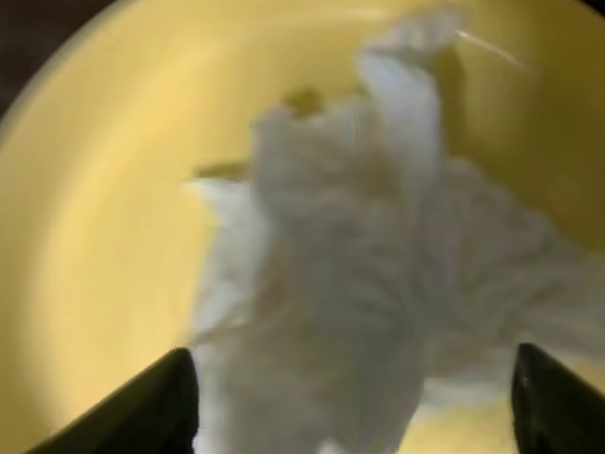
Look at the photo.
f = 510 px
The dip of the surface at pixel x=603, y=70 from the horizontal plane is 33 deg.
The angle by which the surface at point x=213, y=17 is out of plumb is 60 deg.
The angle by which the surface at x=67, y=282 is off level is 15 deg.
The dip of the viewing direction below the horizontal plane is 81 deg.
